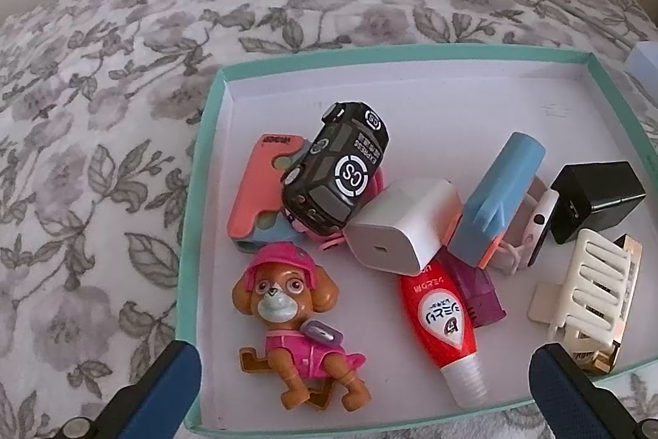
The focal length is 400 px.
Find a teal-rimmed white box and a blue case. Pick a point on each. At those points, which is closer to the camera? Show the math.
Teal-rimmed white box: at (201, 187), depth ≈ 21.1 cm
Blue case: at (503, 200), depth ≈ 15.2 cm
Comparison: 15.2 < 21.1
Closer: blue case
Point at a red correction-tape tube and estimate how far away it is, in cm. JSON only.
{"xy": [445, 322], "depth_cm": 17.3}
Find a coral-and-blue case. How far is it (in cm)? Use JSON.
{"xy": [262, 194], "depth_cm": 20.8}
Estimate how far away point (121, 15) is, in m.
0.37
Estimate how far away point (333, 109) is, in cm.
19.5
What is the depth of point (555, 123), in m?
0.26
